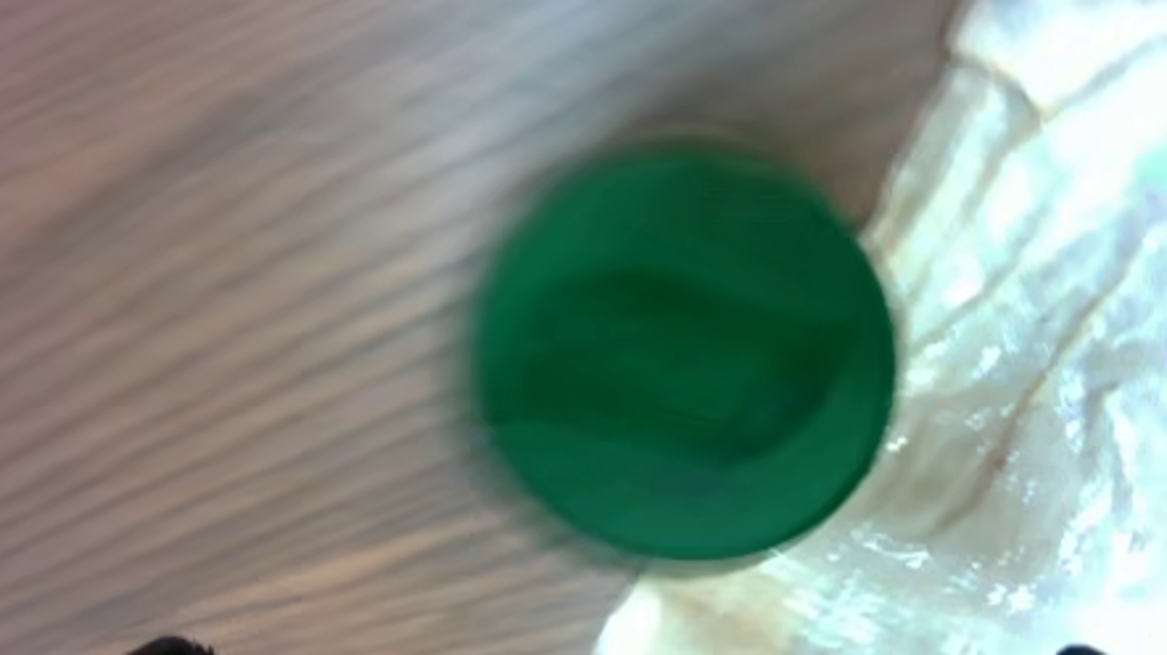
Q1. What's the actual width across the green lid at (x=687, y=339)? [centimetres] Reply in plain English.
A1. 6.1 centimetres wide.

